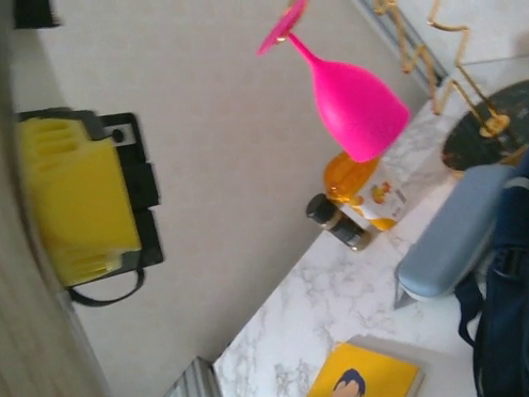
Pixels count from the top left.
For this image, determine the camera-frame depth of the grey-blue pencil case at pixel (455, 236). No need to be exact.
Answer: 0.46 meters
